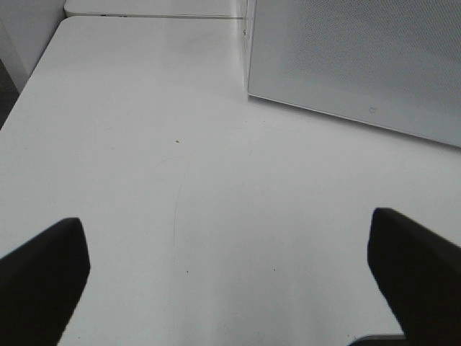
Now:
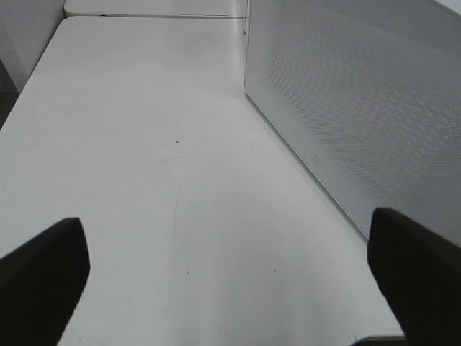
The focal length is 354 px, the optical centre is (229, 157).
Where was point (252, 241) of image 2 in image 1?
[252, 241]
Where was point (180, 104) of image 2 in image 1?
[180, 104]
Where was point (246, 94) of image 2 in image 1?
[249, 94]
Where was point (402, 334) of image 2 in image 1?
[401, 334]
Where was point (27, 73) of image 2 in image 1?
[27, 73]
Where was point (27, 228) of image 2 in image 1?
[26, 227]
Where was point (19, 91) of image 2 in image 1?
[19, 91]
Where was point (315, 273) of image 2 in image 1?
[315, 273]
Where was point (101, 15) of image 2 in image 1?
[101, 15]
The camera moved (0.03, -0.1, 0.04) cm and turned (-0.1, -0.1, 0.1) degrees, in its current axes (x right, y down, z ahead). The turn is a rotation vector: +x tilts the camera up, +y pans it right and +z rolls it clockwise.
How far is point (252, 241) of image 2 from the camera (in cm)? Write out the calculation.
Match in image 1: (252, 241)
Lens distortion: small
Without the rotation = (252, 241) rotated by (0.1, 0.1, -0.1) degrees = (253, 240)
Shift in x = 253 - 252 = 1 px, too small to triangulate
Depth ≈ 39.5 cm
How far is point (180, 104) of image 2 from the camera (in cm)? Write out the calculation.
Match in image 1: (180, 104)
Lens distortion: small
Without the rotation = (180, 104) rotated by (0.1, 0.1, -0.1) degrees = (181, 103)
Shift in x = 181 - 180 = 1 px, too small to triangulate
Depth ≈ 55.2 cm
